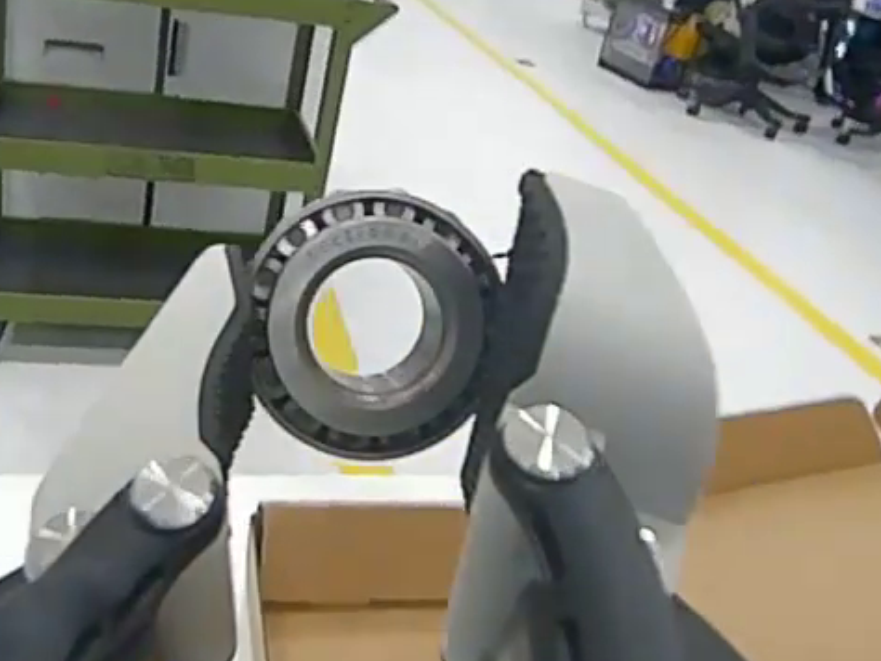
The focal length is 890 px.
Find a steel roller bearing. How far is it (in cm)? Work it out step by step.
Pixel: (387, 413)
Endpoints: (376, 194), (376, 459)
Apparent size = 459 − 194 = 265 px
Real size ≈ 3.7 cm
Depth = focal length × real size ÷ apparent size = 890 × 3.7 ÷ 265 = 12.4 cm
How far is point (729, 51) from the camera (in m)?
3.944
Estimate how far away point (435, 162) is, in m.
2.894
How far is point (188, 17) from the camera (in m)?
1.761
